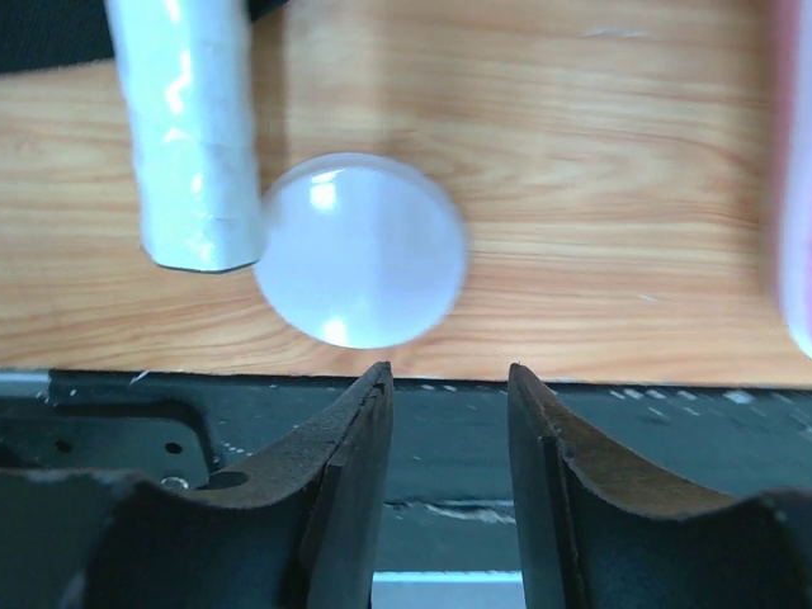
**Imagine looking back at the camera from the far side of the scene. Would the white tube be on your right or left compared to the thin white round lid?
A) right
B) left**
A)

**Were the two exactly the same model, which would appear tinier in this gripper's view, the white tube or the thin white round lid?
A) the white tube
B) the thin white round lid**
B)

**Sweeping your eyes across the image from left to right, which do you reach first, the white tube or the thin white round lid?
A) the thin white round lid
B) the white tube**
B)

